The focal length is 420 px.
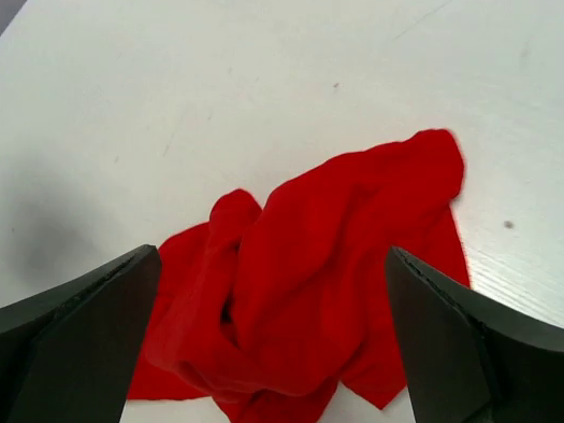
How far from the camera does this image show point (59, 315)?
8.7cm

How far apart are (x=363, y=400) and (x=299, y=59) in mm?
335

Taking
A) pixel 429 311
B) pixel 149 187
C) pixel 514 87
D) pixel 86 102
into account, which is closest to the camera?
pixel 429 311

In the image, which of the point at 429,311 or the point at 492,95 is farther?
the point at 492,95

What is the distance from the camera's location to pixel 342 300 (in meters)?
0.314

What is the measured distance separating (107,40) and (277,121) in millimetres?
279

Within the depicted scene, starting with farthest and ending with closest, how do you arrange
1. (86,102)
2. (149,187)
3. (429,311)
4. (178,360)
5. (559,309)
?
(86,102) > (149,187) > (559,309) > (178,360) > (429,311)

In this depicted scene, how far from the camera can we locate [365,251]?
1.131ft

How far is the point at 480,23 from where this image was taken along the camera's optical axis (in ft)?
1.293

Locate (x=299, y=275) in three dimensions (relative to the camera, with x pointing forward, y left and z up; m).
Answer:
(0.281, -0.011, -0.042)

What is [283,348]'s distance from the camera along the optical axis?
0.839ft

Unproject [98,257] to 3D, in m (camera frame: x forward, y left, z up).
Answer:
(0.453, 0.197, -0.050)

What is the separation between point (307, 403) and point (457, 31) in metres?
0.363

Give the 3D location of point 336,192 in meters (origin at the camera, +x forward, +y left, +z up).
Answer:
(0.338, -0.044, 0.016)

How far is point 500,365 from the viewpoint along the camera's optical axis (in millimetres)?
71

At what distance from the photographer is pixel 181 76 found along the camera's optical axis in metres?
0.488

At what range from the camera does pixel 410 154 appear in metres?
0.367

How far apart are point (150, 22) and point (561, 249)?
51.2 centimetres

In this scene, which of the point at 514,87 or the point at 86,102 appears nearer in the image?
the point at 514,87

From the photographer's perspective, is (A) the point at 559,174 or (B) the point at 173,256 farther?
(B) the point at 173,256

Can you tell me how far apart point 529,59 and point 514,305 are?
0.717 ft

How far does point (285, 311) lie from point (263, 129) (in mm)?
222

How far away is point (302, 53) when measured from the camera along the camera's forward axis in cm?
44.6
